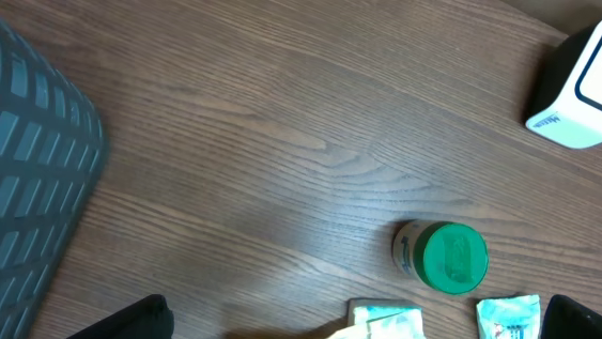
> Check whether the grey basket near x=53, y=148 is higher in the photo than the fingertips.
Yes.
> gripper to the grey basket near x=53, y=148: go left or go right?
Left.
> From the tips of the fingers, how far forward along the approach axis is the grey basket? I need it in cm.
14.8 cm.
